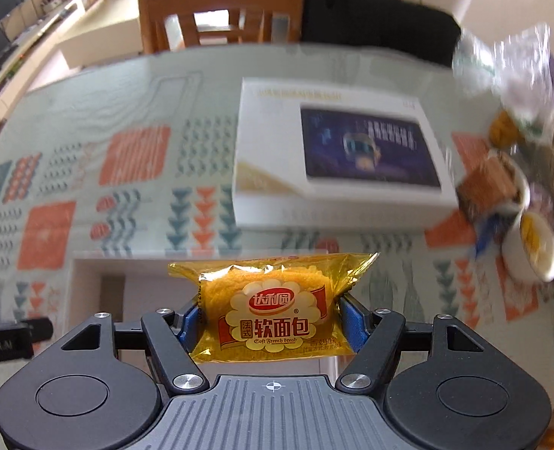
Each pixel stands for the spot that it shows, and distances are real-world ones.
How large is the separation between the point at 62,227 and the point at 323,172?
1.113 ft

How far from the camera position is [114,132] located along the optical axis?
0.375 m

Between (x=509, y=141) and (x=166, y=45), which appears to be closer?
(x=509, y=141)

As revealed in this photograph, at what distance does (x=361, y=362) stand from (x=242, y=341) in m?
0.062

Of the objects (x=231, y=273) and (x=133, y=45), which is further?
(x=133, y=45)

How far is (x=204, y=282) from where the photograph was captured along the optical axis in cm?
11.7

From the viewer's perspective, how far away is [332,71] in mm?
464

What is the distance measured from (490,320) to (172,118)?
541 mm

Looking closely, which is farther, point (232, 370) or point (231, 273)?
point (232, 370)

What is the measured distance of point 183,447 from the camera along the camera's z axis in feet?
0.117

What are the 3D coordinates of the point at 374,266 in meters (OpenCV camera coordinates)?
(0.112, 0.048, 0.312)

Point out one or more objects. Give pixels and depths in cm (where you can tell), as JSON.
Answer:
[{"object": "yellow soft-bread packet", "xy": [272, 307], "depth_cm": 11.4}, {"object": "open white box", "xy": [88, 267], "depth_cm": 24.5}, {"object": "closed white product box", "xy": [333, 144], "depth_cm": 29.1}, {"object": "clear bag", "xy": [524, 78]}]

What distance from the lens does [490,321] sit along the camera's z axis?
0.287 m

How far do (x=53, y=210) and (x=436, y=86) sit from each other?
0.734 meters

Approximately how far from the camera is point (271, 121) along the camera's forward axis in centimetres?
29.9

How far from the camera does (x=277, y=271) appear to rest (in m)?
0.118

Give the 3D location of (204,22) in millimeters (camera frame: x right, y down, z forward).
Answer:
(-228, -649, 716)

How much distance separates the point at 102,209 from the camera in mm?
319
